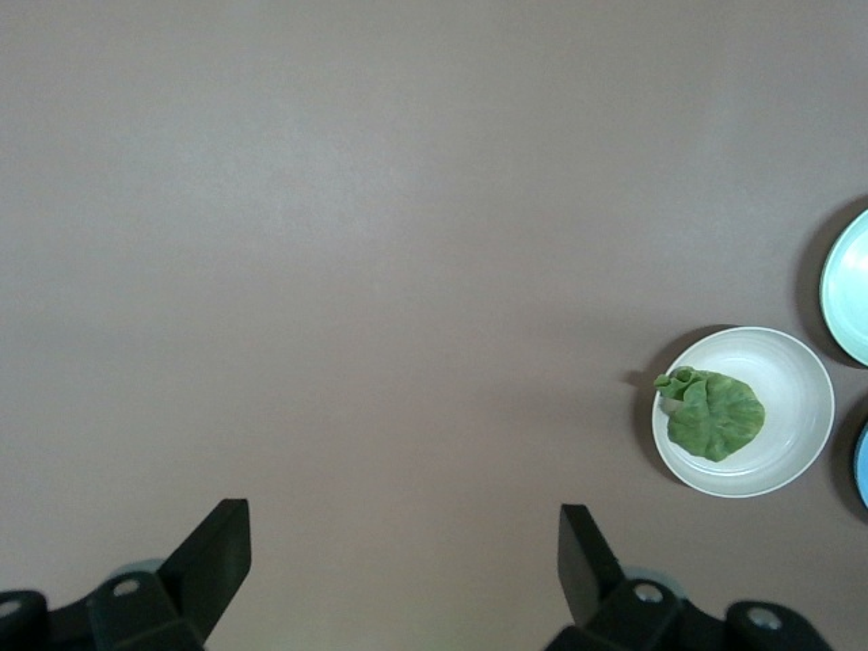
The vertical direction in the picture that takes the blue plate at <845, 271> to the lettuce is down.
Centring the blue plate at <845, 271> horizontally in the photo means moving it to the left.
